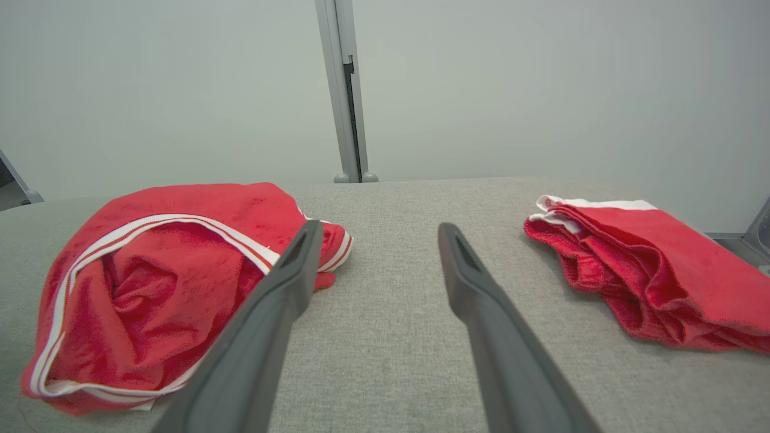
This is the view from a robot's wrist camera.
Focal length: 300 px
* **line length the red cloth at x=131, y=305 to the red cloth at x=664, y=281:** 32.2cm
